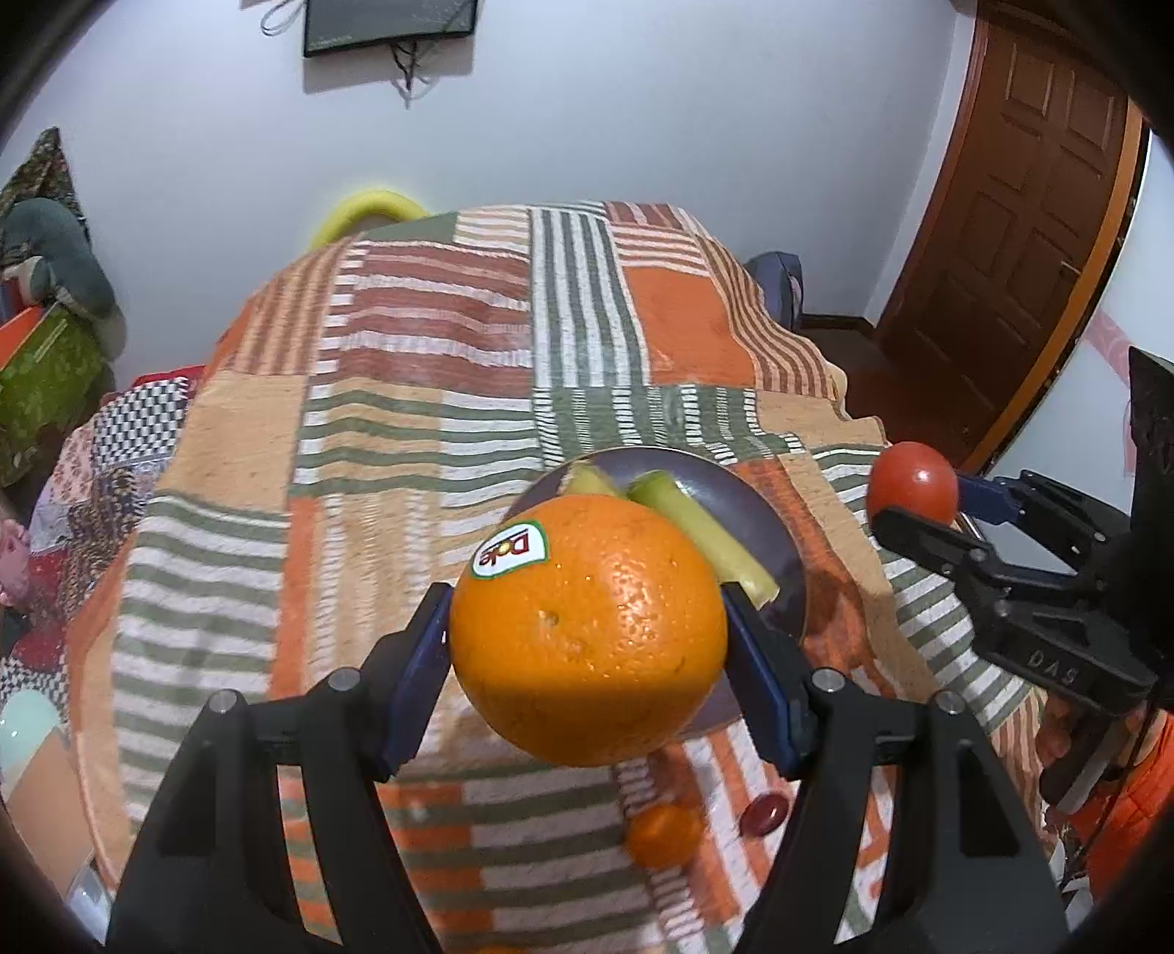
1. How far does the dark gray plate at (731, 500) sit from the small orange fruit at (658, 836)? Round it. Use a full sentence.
In the real scene, the small orange fruit at (658, 836) and the dark gray plate at (731, 500) are separated by 21 cm, point to point.
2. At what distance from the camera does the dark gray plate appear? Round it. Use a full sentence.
Along the camera's viewing axis, the dark gray plate is 29 cm out.
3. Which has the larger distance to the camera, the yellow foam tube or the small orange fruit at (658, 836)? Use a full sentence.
Given the yellow foam tube and the small orange fruit at (658, 836), the farther one from the lens is the yellow foam tube.
